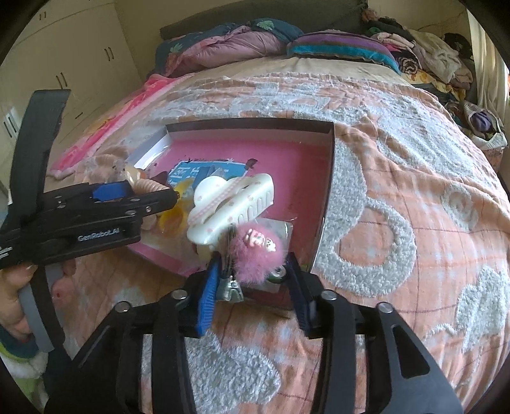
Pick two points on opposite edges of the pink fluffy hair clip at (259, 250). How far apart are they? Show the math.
Actual size ~ 2.7 cm
Endpoints: (233, 257), (281, 246)
Apparent size = sqrt((281 - 233)**2 + (257 - 246)**2) = 49 px
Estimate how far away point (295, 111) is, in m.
0.31
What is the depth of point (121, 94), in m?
1.82
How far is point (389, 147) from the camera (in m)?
0.22
